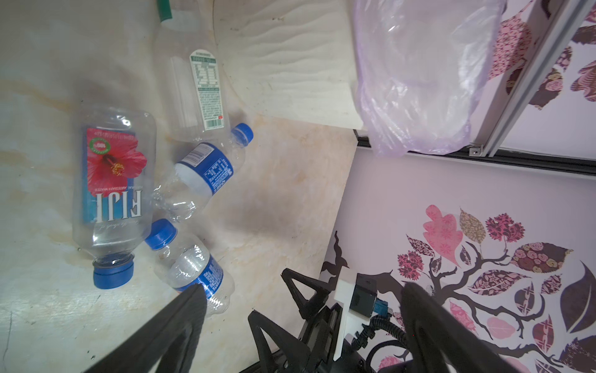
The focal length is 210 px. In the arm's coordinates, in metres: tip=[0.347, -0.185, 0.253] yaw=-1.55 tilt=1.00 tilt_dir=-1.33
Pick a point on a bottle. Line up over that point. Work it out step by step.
Bottle: pixel (187, 266)
Spot straight below the gripper: (127, 204)
Error right in the picture ≈ 0.044 m
Error up in the picture ≈ -0.094 m
Picture right, in the arm's axes = (cos(yaw), sin(yaw)) = (cos(-1.55), sin(-1.55)) = (0.021, -1.000)
Picture up, in the arm's axes = (-sin(yaw), cos(yaw)) = (1.000, 0.021)
Move = error right × picture right + error up × picture up = 0.044 × (0.021, -1.000) + (-0.094) × (1.000, 0.021) = (-0.093, -0.046) m
Goal = tip + move = (0.347, -0.185) + (-0.093, -0.046) = (0.254, -0.231) m
Length of the move = √((-0.093)² + (-0.046)²) = 0.104 m
Lined up to begin with (within 0.02 m)? 0.104 ≥ 0.02, so no
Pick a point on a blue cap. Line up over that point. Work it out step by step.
Blue cap: pixel (162, 235)
Spot straight below the gripper: (127, 204)
Error right in the picture ≈ 0.029 m
Error up in the picture ≈ -0.051 m
Picture right, in the arm's axes = (cos(yaw), sin(yaw)) = (cos(-1.55), sin(-1.55)) = (0.021, -1.000)
Picture up, in the arm's axes = (-sin(yaw), cos(yaw)) = (1.000, 0.021)
Move = error right × picture right + error up × picture up = 0.029 × (0.021, -1.000) + (-0.051) × (1.000, 0.021) = (-0.050, -0.030) m
Goal = tip + move = (0.347, -0.185) + (-0.050, -0.030) = (0.297, -0.215) m
Length of the move = √((-0.050)² + (-0.030)²) = 0.058 m
Lined up to begin with (within 0.02 m)? 0.058 ≥ 0.02, so no
